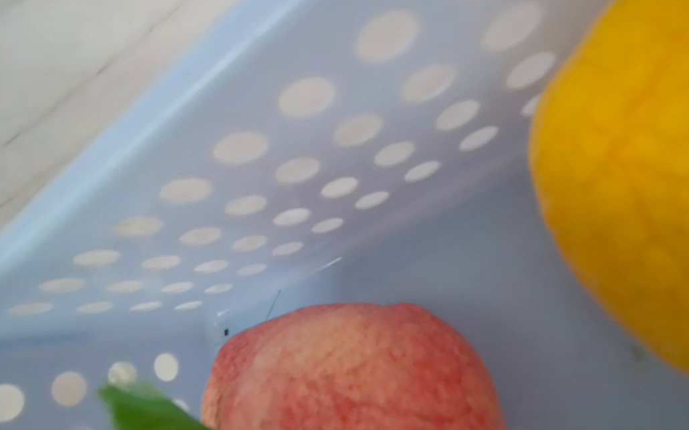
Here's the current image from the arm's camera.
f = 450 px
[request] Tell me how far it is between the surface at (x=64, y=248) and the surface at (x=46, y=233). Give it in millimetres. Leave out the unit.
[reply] 6
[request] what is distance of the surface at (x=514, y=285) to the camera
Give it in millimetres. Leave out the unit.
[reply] 106
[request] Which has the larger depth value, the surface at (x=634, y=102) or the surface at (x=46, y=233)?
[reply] surface at (x=46, y=233)
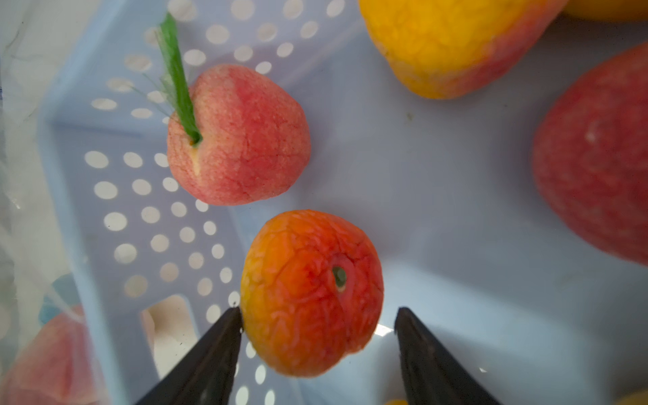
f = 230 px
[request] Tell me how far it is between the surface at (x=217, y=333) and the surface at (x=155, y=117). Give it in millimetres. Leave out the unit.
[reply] 103
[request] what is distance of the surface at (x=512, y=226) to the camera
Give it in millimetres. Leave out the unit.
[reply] 94
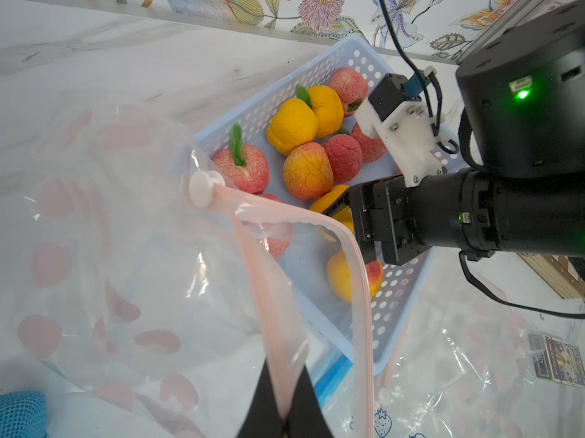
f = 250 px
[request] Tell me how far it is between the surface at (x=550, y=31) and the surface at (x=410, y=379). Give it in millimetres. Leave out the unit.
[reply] 333
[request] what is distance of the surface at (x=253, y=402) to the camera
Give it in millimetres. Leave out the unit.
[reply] 66
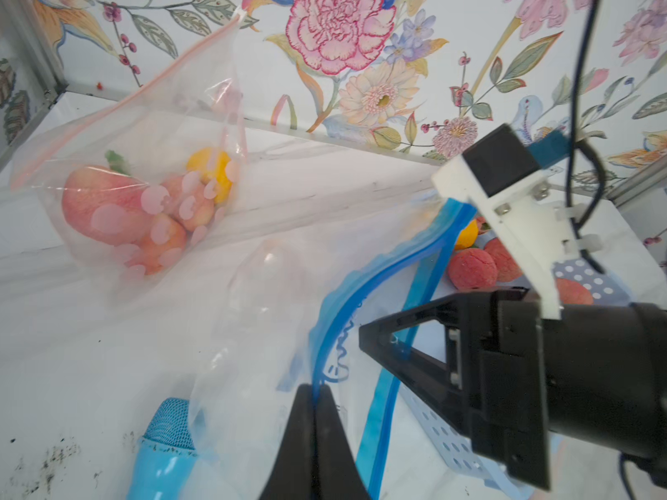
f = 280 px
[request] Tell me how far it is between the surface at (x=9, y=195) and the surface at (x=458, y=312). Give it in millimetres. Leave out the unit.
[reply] 477
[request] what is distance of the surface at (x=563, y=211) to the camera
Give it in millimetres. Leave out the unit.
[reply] 154
